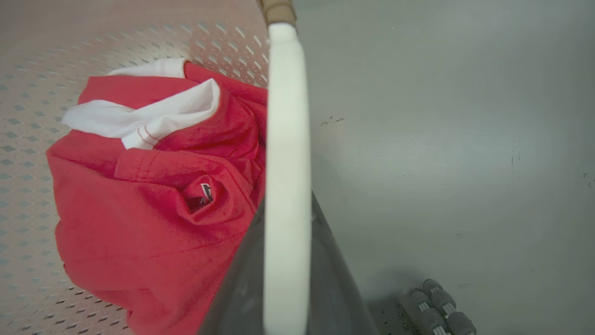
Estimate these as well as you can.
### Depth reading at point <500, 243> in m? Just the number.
0.289

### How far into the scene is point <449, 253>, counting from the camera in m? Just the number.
0.303

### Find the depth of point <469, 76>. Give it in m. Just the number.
0.296

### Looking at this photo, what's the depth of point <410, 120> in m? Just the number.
0.314

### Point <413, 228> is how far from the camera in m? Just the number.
0.315

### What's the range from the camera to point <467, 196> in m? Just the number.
0.296

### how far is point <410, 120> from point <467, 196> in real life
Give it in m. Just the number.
0.125

